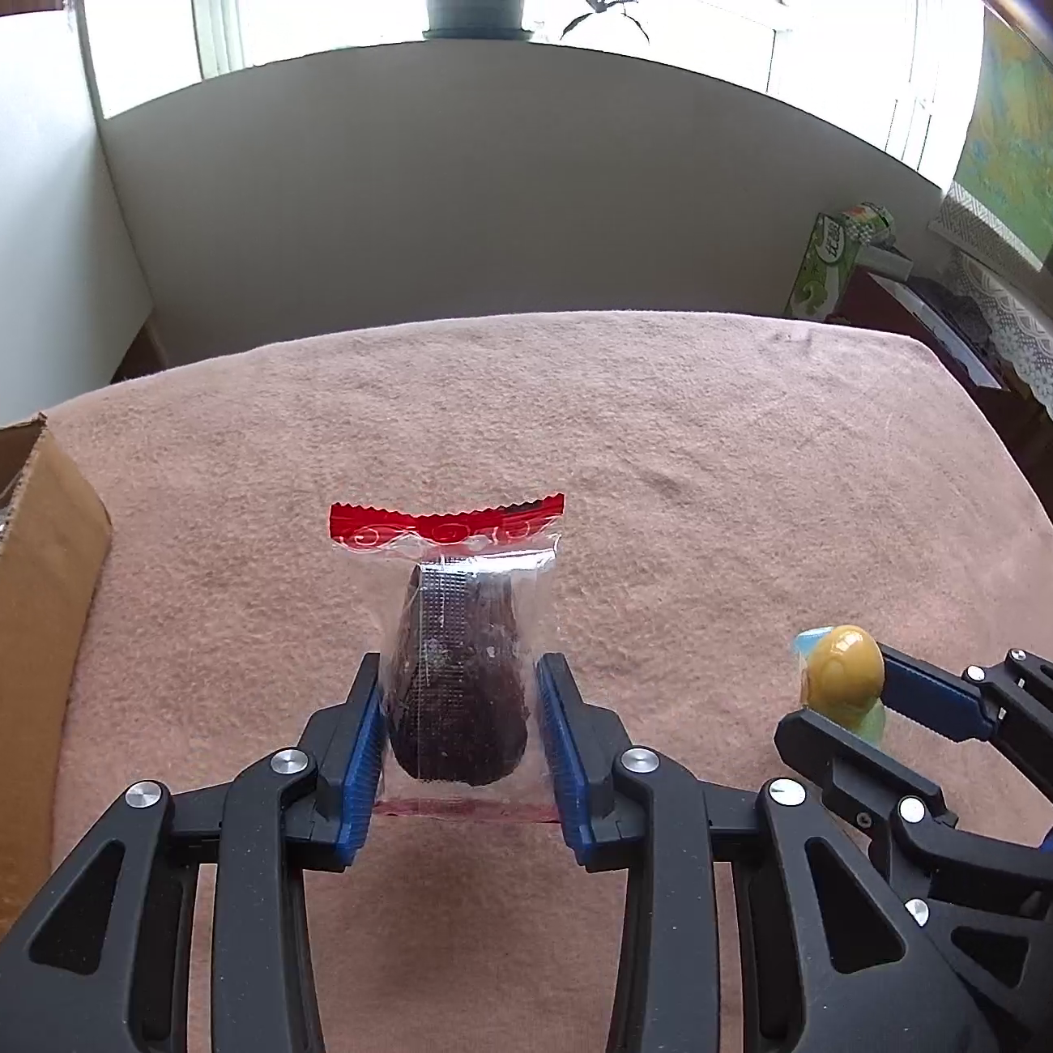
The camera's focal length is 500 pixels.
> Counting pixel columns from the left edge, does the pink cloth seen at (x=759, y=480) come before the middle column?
No
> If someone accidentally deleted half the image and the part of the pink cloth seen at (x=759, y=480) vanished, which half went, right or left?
Right
